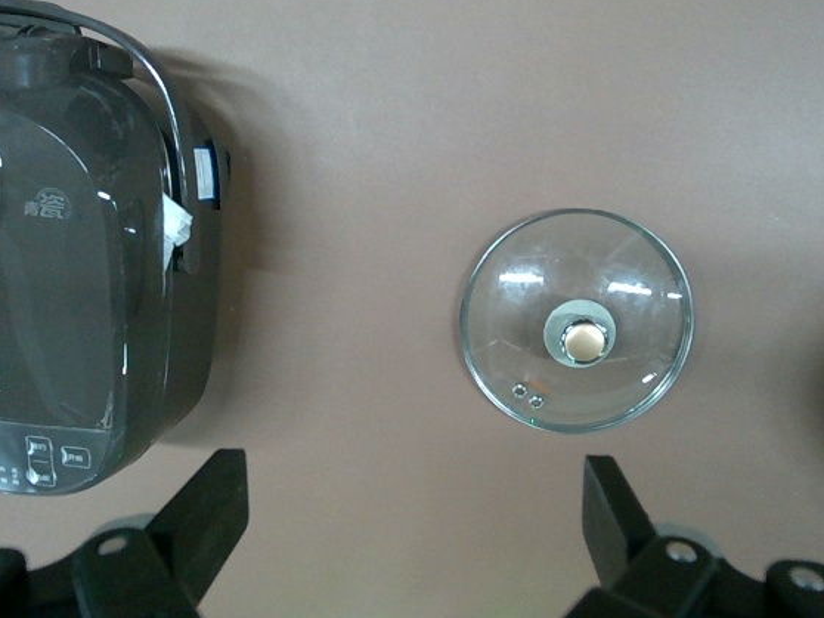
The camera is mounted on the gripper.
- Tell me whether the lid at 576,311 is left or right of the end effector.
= right
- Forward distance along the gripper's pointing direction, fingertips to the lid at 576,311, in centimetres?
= 39.2
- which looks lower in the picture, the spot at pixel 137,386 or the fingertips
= the fingertips
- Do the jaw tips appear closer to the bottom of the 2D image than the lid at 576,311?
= yes
